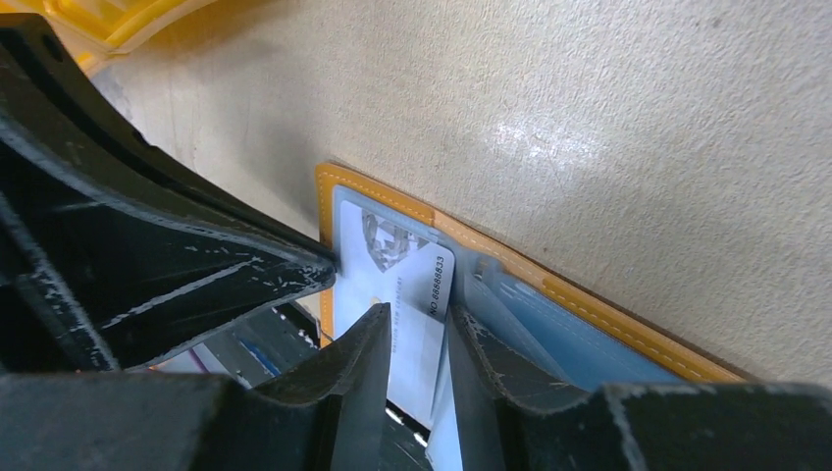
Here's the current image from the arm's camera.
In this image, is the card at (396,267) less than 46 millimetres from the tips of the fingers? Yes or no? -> yes
